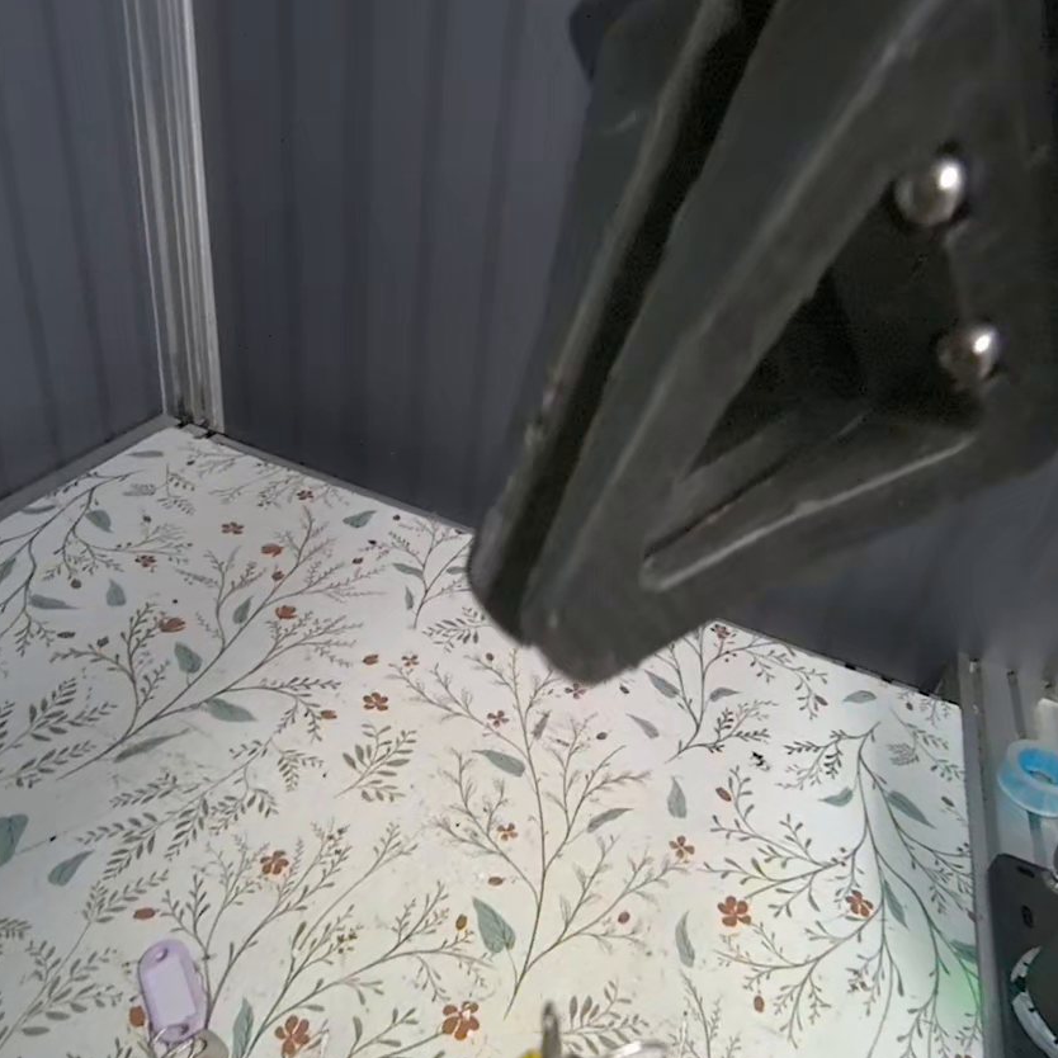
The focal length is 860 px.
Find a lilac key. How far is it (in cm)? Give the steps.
Position in the image: (166, 968)
Edges: (162, 941), (185, 1042)
Apparent size = sqrt((185 - 162)^2 + (1042 - 941)^2) = 104 px
True size ≈ 4.6 cm
Distance = focal length * true size / apparent size = 860 * 4.6 / 104 = 38.0 cm
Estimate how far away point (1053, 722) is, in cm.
65.4
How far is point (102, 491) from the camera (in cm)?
67.7
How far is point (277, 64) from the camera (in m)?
0.650
